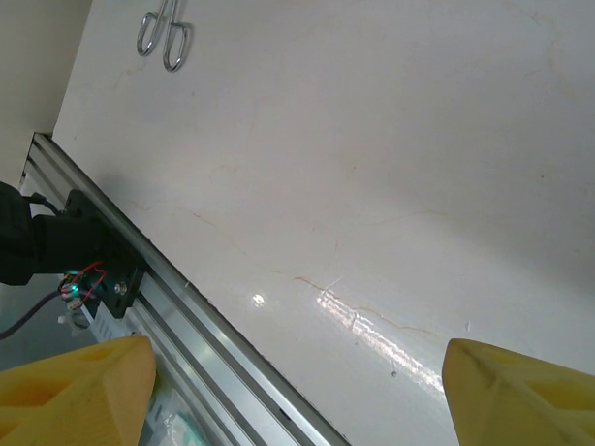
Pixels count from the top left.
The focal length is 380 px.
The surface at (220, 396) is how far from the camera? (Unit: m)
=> 0.298
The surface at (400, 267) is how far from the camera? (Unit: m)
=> 0.218
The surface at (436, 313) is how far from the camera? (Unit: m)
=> 0.203
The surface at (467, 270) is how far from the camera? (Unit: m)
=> 0.196
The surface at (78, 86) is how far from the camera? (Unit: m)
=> 0.529
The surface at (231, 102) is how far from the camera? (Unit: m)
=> 0.323
